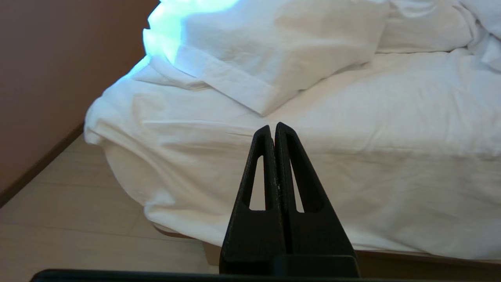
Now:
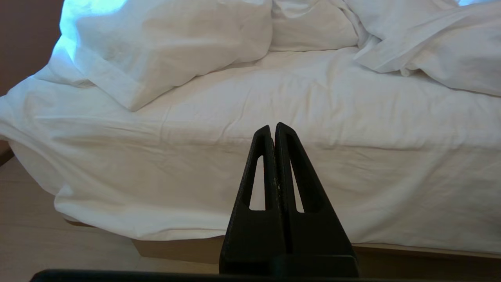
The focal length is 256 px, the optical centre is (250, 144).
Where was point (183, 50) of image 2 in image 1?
[316, 50]
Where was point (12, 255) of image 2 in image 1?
[73, 261]
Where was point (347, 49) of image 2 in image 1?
[460, 51]
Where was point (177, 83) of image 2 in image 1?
[305, 86]
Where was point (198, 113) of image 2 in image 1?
[337, 120]
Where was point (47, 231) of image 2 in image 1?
[105, 237]
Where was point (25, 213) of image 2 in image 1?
[79, 218]
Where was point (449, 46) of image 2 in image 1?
out of view
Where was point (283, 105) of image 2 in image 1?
[432, 112]
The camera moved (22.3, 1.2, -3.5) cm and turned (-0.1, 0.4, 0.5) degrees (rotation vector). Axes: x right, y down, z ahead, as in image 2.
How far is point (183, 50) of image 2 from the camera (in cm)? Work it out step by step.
Match in image 1: (316, 50)
Lens distortion: small
Corrected for the turn = (316, 50) rotated by (0.1, -0.4, -0.5) degrees = (313, 49)
Shift in x = 313 - 183 = 130 px
Pixels from centre = 313 - 250 = 63 px
Depth = (focal length * move right - pixels from centre * move ahead) / shift = (256 * 22.3 - 63 * (-3.5)) / 130 = (5708.8 - (-220.5)) / 130 = 5929.3 / 130 = 45.6 cm
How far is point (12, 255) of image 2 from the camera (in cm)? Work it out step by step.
Match in image 1: (73, 261)
Lens distortion: small
Corrected for the turn = (73, 261) rotated by (0.1, -0.4, -0.5) degrees = (72, 263)
Shift in x = 72 - 12 = 60 px
Pixels from centre = 72 - 250 = -178 px
Depth = (focal length * move right - pixels from centre * move ahead) / shift = (256 * 22.3 - (-178) * (-3.5)) / 60 = (5708.8 - 623) / 60 = 5085.8 / 60 = 84.8 cm
